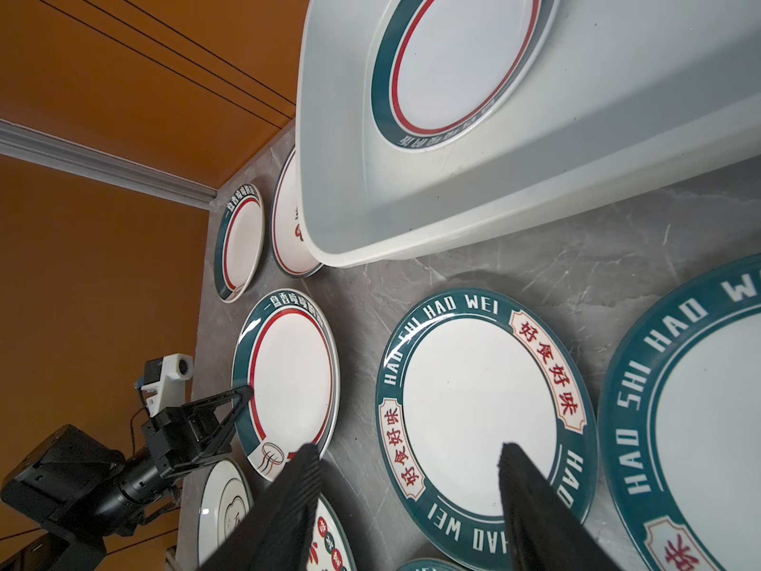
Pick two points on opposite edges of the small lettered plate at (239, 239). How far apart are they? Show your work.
Actual size ≈ 20.0 cm
Edges: (229, 302), (249, 184)
Apparent size = √((249 − 229)² + (302 − 184)²) = 120 px
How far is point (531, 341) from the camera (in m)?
0.218
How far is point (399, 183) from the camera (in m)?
0.336
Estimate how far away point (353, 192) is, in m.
0.343
